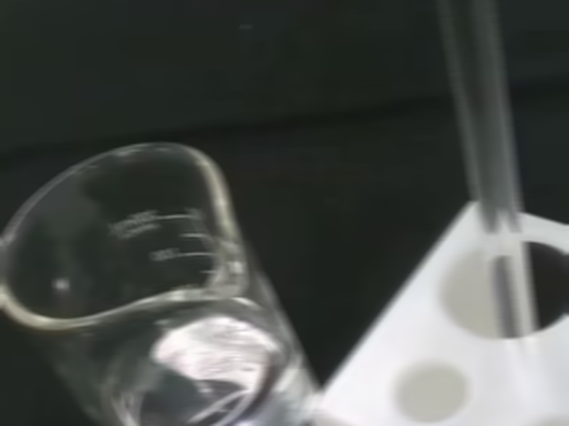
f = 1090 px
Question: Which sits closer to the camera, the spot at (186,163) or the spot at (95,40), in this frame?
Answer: The spot at (186,163) is nearer the lens.

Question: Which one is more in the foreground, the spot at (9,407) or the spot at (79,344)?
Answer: That would be the spot at (79,344).

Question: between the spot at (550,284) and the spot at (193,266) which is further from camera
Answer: The more distant is the spot at (193,266).

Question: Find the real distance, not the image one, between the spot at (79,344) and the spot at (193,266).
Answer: Looks like 7.3cm.

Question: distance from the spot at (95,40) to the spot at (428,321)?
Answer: I'd say 35.7cm.

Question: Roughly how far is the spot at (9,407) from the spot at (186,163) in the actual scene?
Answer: 14.3cm or so.

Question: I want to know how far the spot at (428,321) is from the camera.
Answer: It's 24.6cm away.

